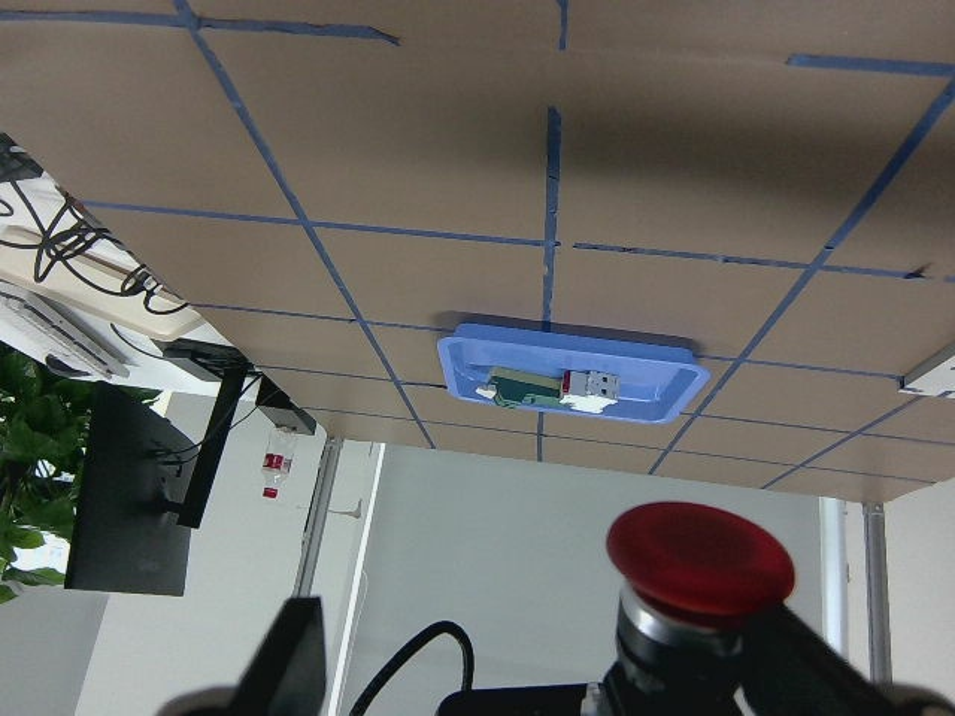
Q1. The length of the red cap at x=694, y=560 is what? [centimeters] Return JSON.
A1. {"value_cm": 4.0}

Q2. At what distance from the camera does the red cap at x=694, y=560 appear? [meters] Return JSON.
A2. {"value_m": 0.147}

